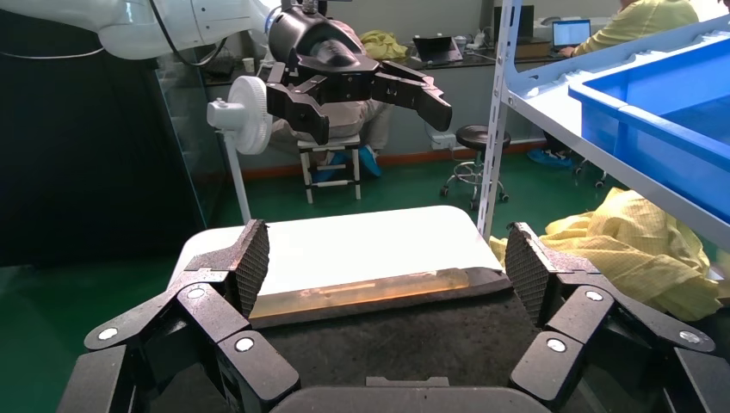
> Give a pixel on the white fan, and its distance along the optical axis in feet.
(244, 103), 5 ft
> The stool located at (476, 138) or the surface at (76, 391), farther from camera?
stool located at (476, 138)
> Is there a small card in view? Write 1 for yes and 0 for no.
0
> Please report the distance between the lens and the surface at (34, 240). (in feet) Roughly is fine.
6
